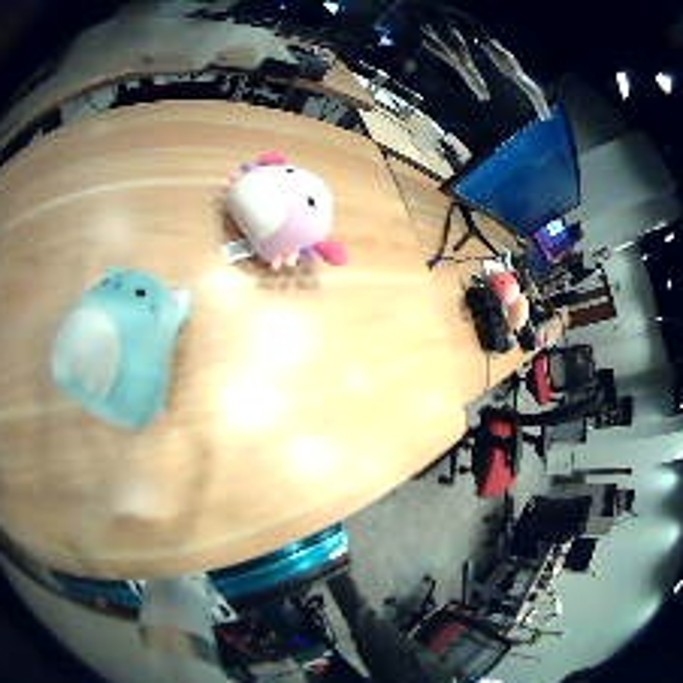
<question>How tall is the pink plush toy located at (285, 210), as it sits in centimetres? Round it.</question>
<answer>9</answer>
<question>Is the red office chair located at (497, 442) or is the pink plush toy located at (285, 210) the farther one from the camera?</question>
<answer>red office chair</answer>
